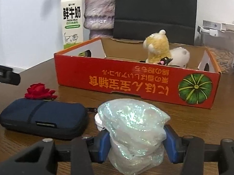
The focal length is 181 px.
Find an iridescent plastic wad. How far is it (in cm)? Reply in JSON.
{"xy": [134, 130], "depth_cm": 11.8}
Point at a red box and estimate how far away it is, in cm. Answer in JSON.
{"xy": [137, 81], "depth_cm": 31.9}
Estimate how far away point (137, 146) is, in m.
0.117
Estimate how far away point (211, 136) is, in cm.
23.9
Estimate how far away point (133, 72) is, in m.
0.312
